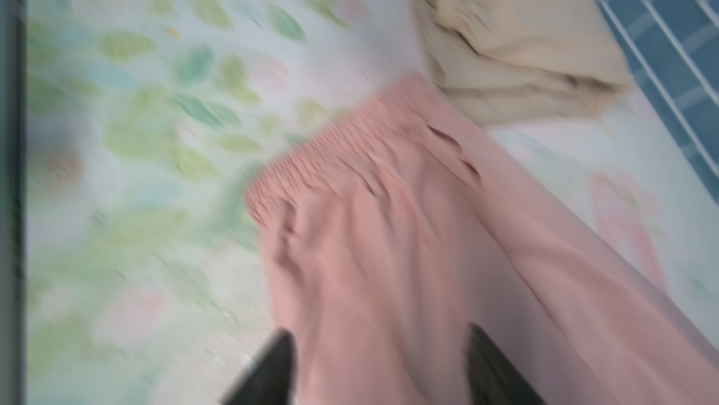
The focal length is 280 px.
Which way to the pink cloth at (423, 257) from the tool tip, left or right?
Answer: Easy: right.
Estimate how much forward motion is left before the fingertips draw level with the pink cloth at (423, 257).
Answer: It's 105 millimetres.
